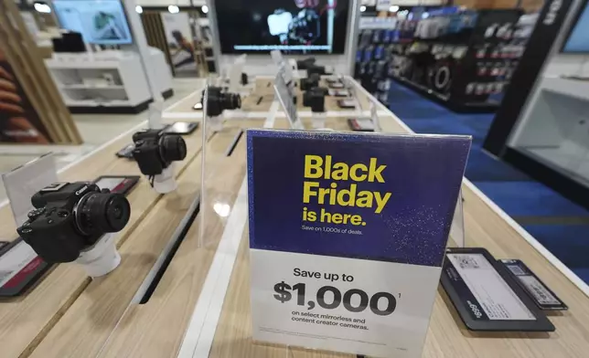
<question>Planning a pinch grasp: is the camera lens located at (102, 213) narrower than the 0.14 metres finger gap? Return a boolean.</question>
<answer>true</answer>
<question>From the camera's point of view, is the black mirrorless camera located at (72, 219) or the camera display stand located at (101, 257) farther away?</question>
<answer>camera display stand</answer>
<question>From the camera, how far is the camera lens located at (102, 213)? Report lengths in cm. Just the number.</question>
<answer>35.8</answer>
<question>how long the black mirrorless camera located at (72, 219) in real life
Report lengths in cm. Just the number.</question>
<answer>12.3</answer>
